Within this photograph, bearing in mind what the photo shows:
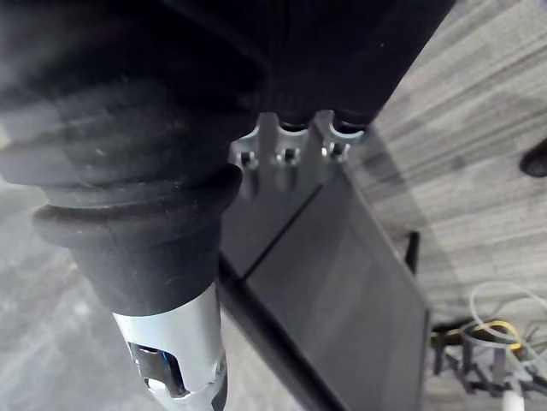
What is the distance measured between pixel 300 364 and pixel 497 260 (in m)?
0.654

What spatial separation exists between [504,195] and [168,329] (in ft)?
2.412

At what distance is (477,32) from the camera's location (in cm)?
44.1

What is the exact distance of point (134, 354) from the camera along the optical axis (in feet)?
0.260

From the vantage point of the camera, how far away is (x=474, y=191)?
58.1 centimetres

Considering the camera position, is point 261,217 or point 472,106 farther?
point 472,106

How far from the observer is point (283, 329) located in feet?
0.925

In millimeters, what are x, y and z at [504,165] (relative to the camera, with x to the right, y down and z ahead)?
(497, -101, 528)

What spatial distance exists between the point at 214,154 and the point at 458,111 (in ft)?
2.102

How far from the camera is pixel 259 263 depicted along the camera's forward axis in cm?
28.7

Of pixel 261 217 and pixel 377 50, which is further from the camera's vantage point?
pixel 261 217

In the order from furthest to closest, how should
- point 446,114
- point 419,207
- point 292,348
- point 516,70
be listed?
point 419,207, point 446,114, point 516,70, point 292,348

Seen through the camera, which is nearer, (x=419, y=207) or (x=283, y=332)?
(x=283, y=332)

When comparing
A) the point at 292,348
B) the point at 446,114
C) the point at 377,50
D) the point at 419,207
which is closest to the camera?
the point at 377,50

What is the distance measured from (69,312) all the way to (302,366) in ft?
0.753

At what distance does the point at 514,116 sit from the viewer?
48.0 cm

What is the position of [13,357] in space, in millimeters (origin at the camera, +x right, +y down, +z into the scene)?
(-152, 86, 151)

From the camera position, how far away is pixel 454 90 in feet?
1.651

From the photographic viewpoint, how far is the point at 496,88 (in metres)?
0.470

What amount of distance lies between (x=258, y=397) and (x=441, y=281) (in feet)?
2.386

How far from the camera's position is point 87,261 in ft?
0.197

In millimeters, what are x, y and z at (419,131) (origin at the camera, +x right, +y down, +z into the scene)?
(342, -184, 571)

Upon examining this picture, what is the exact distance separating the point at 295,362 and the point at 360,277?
0.598 feet
